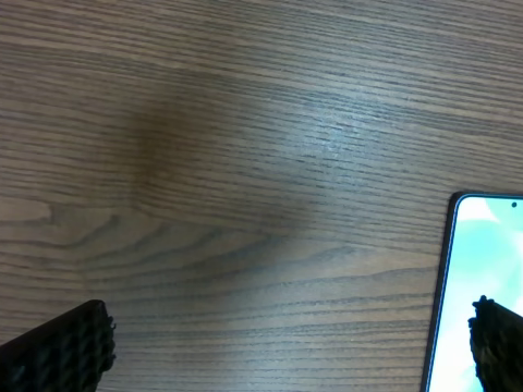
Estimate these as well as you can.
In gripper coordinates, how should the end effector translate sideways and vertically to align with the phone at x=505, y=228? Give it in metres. right: 0.141 m; down: 0.043 m
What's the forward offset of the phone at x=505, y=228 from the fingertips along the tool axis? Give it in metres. 0.120 m
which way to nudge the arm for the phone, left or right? right
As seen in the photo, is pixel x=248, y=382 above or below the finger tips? below
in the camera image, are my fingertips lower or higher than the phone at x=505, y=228 lower
